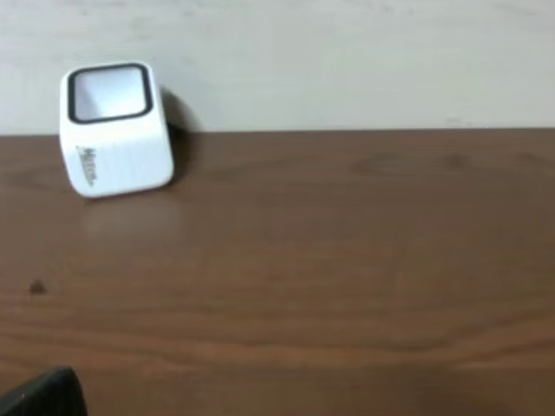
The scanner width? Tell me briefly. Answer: Probably around 8.5 cm.
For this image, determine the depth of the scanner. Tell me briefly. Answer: About 47.5 cm from the camera.
